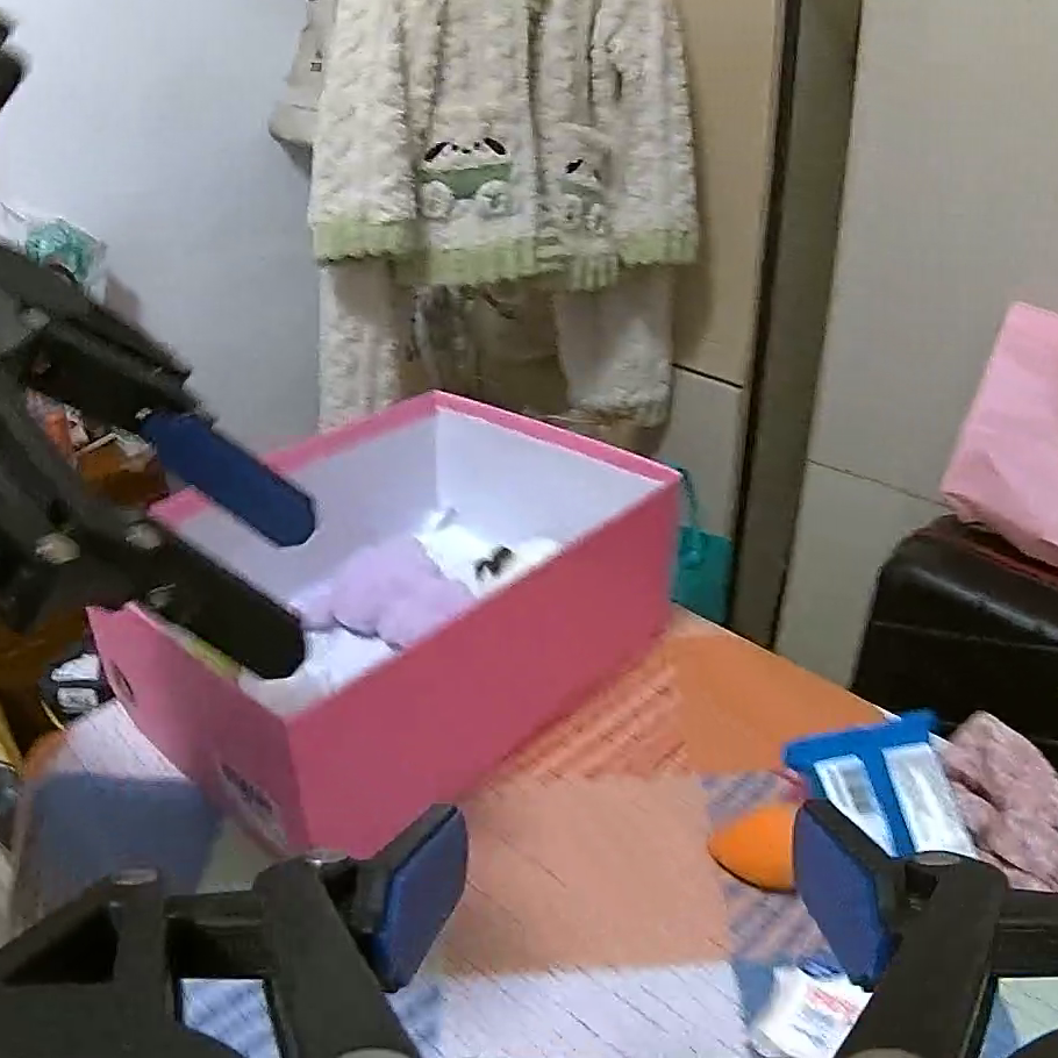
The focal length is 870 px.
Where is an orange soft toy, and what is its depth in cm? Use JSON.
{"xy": [755, 848], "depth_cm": 37.2}
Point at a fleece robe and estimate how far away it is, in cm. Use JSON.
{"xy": [502, 113], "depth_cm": 91.4}
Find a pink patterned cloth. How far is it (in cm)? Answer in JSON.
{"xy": [1014, 793], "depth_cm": 38.5}
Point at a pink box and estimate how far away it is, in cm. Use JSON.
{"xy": [456, 683], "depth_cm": 37.5}
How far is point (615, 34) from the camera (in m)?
0.962
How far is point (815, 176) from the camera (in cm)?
104.3
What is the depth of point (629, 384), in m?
1.339
